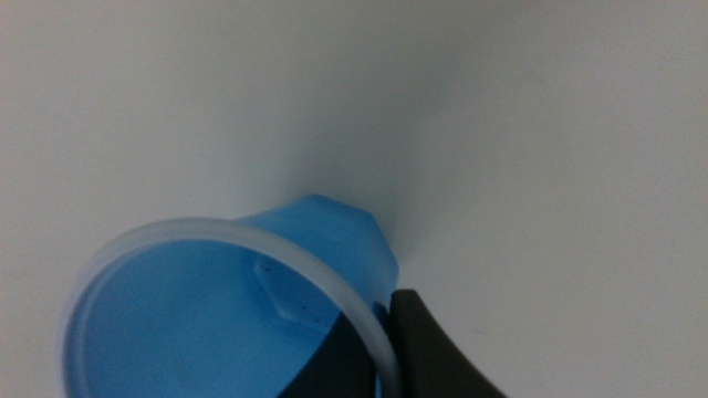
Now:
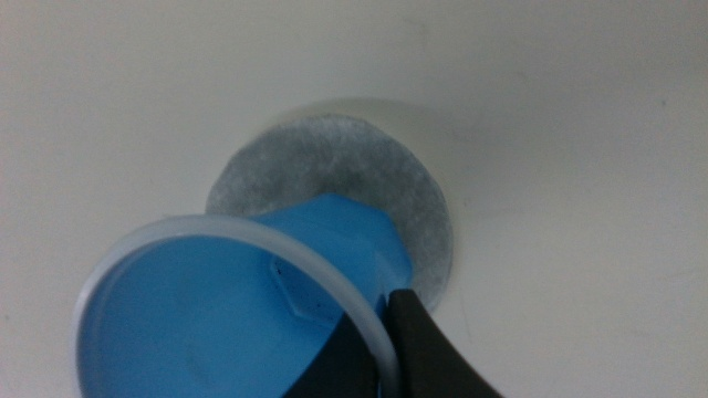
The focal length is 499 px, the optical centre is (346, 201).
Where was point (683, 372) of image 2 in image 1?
out of view
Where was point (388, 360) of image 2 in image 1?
on the gripper
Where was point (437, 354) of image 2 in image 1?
on the gripper
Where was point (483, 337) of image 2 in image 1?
out of view
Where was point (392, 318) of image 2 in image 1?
on the gripper
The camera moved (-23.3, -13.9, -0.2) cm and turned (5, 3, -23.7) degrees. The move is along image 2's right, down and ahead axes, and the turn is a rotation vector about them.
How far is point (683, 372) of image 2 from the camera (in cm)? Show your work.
Same point in image 1: out of view, so can't triangulate
Depth ≈ 17.0 cm
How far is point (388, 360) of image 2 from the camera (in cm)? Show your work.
Same point in image 1: it moves with the camera, so can't triangulate
Depth ≈ 9.3 cm
